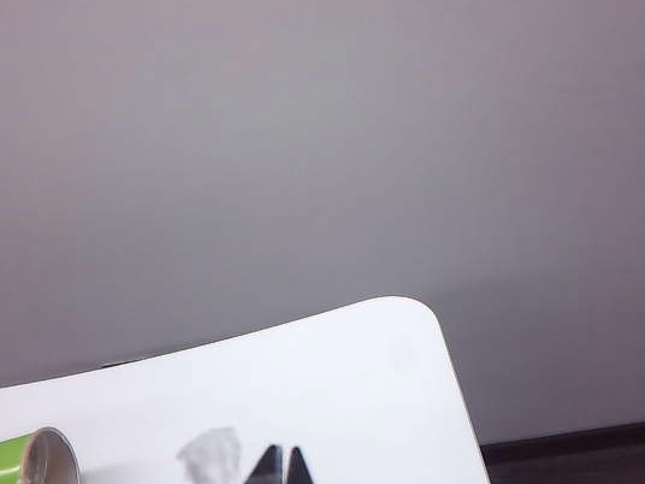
Operator: The surface at 628,119 — depth?
Robot: 738 millimetres, roughly.
Operator: The surface at 509,393 and the surface at 306,263: which one is nearer to the camera?
Robot: The surface at 306,263 sits closer.
Operator: please estimate depth for the surface at 247,471
Robot: 376 millimetres, roughly.
Operator: Next: depth of the surface at 372,284 minus depth of the surface at 207,48.
Robot: About 199 millimetres further away.
